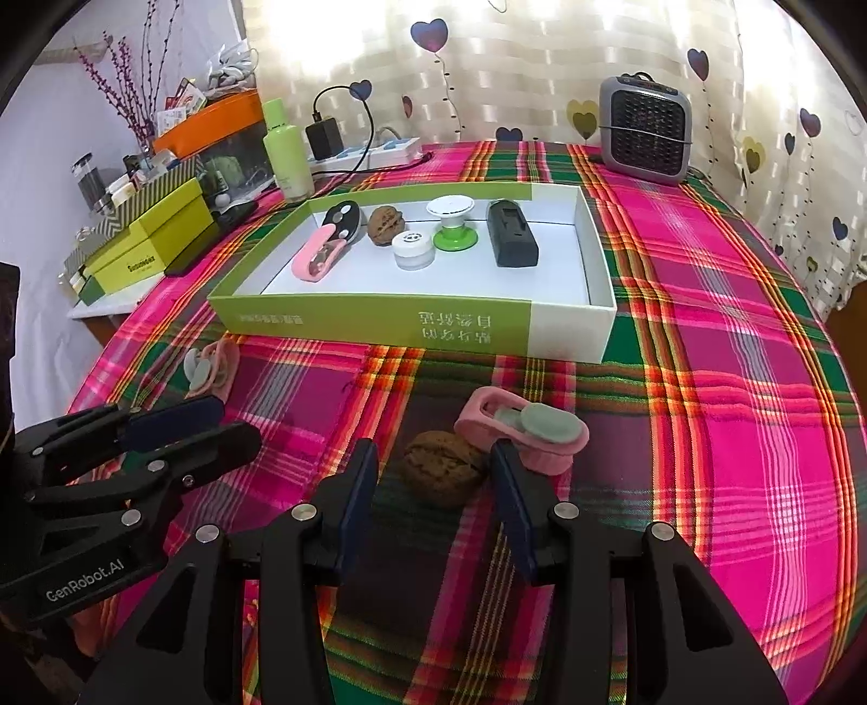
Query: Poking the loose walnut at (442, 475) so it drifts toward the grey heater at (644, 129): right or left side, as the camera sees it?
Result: Left
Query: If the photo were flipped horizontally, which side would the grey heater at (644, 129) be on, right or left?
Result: Left
